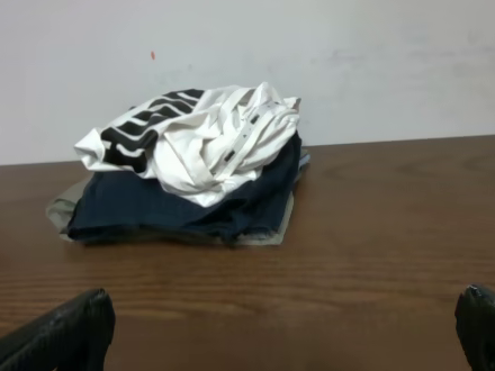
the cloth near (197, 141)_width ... 23.6 centimetres
